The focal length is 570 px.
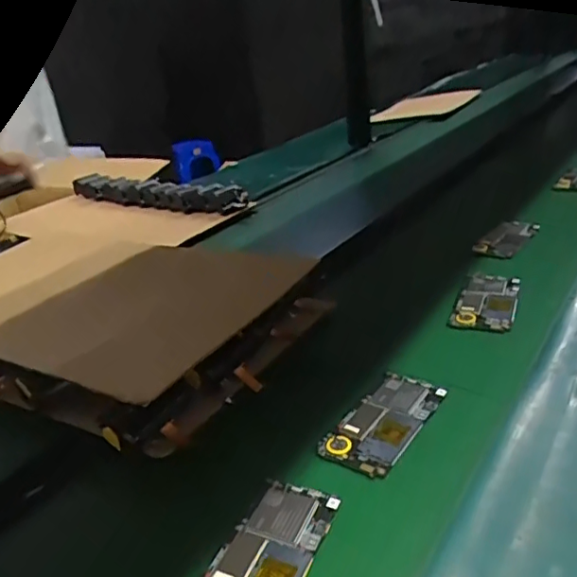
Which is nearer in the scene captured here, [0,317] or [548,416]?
[548,416]

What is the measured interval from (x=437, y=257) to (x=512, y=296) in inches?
21.56

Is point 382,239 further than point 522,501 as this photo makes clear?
Yes

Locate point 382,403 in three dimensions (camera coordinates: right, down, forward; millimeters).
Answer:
(85, 103, 513)

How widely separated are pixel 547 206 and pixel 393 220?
1.000ft

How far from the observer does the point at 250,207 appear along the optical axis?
3.705 feet

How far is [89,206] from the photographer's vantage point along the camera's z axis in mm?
1274

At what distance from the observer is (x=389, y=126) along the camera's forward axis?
157.3cm

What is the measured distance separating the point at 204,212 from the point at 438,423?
0.77 meters

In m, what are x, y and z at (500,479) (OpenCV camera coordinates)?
(0.153, 0.138, 0.413)

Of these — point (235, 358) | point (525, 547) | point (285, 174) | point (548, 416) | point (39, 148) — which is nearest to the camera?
point (525, 547)

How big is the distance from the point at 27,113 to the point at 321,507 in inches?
74.71

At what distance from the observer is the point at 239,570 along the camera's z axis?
0.38m

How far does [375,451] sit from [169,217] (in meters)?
0.81

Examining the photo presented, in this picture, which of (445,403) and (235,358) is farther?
(235,358)

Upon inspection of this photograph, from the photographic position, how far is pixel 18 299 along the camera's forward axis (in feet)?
2.86

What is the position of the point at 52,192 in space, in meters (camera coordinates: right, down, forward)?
(-0.659, -0.268, 1.595)

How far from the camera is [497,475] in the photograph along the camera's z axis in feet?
1.37

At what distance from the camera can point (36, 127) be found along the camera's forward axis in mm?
1945

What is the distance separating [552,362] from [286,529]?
11.61 inches

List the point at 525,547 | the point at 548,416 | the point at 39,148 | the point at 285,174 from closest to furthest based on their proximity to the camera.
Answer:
the point at 525,547, the point at 548,416, the point at 285,174, the point at 39,148

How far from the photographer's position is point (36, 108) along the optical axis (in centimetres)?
193.9

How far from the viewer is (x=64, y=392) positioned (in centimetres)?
52.1
